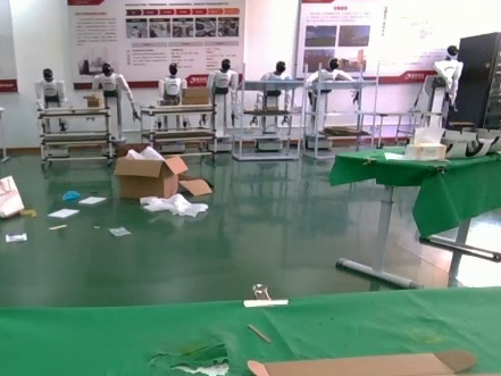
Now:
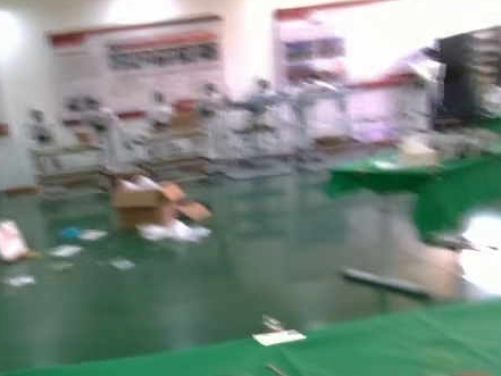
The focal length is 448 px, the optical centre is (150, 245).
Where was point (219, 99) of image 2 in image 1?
[234, 77]
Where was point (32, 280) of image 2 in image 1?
[25, 236]
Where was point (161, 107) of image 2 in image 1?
[174, 79]
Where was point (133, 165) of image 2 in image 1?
[139, 135]
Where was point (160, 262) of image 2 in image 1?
[156, 234]
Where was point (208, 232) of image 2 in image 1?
[207, 208]
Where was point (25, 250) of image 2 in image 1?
[21, 207]
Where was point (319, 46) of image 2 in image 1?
[343, 32]
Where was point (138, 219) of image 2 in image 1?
[138, 189]
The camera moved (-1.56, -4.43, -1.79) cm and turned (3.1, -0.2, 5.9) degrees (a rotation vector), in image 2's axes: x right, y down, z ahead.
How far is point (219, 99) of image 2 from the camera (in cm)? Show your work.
Match in image 1: (234, 77)
Lens distortion: small
Without the rotation = (234, 77) rotated by (-3.1, 0.2, -5.9) degrees = (218, 96)
Parallax in y = 96 − 99 = -3 px, too small to triangulate
Depth by eye ≈ 634.4 cm
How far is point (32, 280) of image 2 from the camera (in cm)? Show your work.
Match in image 1: (25, 236)
Lens distortion: small
Without the rotation = (25, 236) rotated by (-3.1, 0.2, -5.9) degrees = (28, 273)
Parallax in y = 273 − 280 = -7 px, too small to triangulate
Depth by eye ≈ 352.8 cm
